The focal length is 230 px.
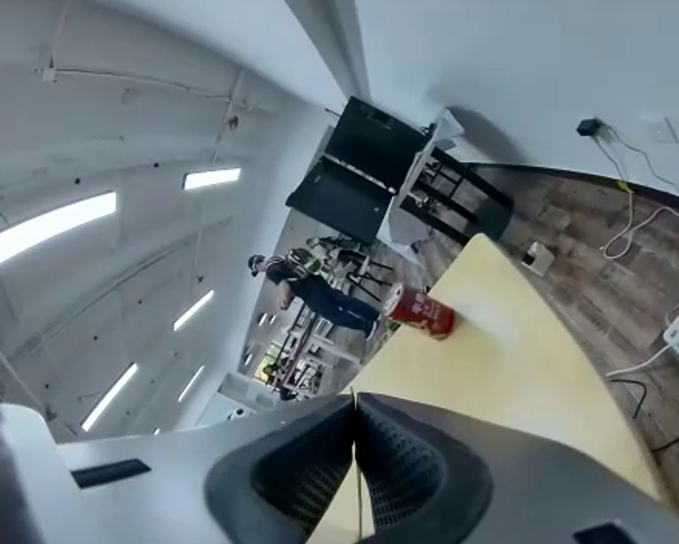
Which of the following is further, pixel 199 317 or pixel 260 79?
pixel 199 317

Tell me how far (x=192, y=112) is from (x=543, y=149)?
3507 millimetres

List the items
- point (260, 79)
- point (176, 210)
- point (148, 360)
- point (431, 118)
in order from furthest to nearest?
point (148, 360) → point (176, 210) → point (260, 79) → point (431, 118)

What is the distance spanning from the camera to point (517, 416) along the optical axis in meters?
0.137

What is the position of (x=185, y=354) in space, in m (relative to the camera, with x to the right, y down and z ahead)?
(-3.716, 1.956, 4.936)

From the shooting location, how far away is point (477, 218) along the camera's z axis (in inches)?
68.95

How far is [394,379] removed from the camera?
37.5 cm

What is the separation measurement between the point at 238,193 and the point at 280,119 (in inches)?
69.66

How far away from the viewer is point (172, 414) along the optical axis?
4447 millimetres

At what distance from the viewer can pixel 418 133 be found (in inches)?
44.14

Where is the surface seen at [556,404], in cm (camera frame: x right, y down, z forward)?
(15.2, 9.4, 11.2)

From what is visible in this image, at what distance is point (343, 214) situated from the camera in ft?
3.727

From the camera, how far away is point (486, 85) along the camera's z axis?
72.8 cm

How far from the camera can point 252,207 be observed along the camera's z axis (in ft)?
15.915

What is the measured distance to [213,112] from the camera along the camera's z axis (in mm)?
2654

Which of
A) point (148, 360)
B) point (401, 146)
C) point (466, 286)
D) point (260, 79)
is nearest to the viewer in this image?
point (466, 286)

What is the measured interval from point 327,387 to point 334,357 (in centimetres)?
62.6

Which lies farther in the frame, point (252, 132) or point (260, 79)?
point (252, 132)

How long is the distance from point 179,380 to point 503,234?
262.11 inches

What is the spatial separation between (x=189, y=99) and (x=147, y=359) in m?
5.211

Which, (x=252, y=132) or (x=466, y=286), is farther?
(x=252, y=132)

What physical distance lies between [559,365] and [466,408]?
4.09 inches

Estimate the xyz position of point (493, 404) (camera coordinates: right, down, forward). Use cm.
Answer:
(13.7, 11.9, 16.7)
